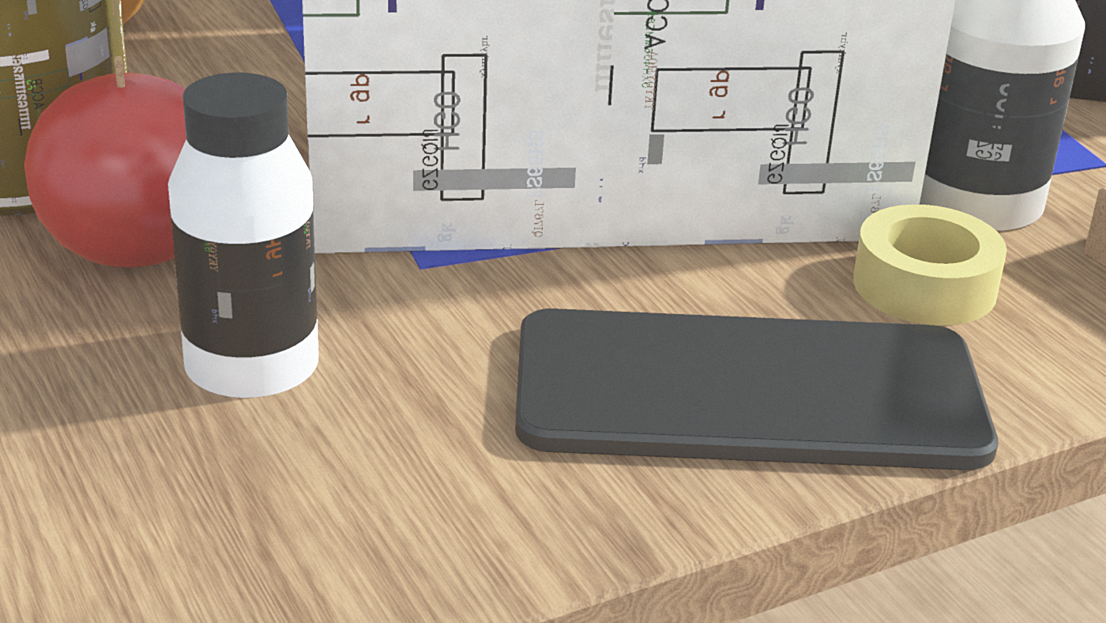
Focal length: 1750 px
In this image, the depth of the spot at (611, 153) is roughly 60.5 centimetres.
In this image, the depth of the spot at (246, 94) is roughly 51.0 centimetres.
In this image, the depth of the spot at (1055, 190) is roughly 67.9 centimetres.
In this image, the depth of the phone at (750, 390) is roughly 54.3 centimetres.
